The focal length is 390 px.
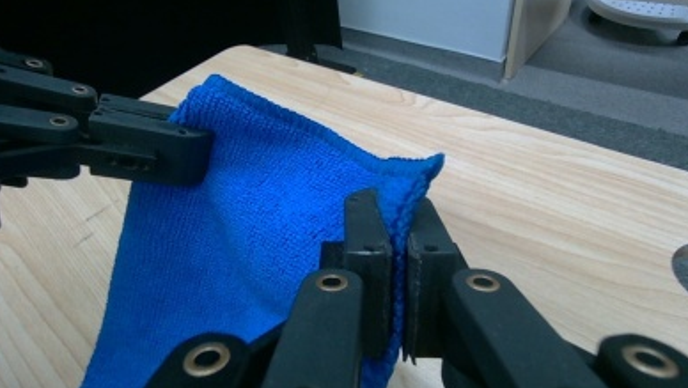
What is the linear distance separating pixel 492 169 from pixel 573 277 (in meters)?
0.103

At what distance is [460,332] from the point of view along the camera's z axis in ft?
0.219

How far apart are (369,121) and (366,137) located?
0.024 m

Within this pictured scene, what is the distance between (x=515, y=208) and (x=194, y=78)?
1.330ft

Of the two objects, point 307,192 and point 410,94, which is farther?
point 410,94

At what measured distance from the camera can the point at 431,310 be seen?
7.7 centimetres

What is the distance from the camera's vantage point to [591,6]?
60.15 inches

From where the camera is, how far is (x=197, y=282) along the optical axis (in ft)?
0.523

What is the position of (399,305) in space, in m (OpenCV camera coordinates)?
(0.012, 0.024, 0.084)

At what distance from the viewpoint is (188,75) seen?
0.494 meters

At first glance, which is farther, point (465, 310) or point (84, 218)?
point (84, 218)

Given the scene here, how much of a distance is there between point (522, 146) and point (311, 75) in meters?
0.247

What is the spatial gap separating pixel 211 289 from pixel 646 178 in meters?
0.300

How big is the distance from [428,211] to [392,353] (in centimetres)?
3.5

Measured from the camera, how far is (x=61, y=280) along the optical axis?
0.288 metres

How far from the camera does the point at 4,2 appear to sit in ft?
2.672

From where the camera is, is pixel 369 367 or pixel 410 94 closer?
pixel 369 367

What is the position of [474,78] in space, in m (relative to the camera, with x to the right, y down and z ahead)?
(0.494, -0.437, 1.451)

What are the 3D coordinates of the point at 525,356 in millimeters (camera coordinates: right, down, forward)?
(24, 22, 51)

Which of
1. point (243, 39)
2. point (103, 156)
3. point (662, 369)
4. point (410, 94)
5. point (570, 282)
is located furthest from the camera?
point (243, 39)

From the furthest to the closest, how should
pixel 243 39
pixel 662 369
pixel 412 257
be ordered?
pixel 243 39 > pixel 412 257 > pixel 662 369

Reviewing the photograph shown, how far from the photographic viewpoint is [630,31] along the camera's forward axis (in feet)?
4.951

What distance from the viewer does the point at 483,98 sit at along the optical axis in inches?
53.33
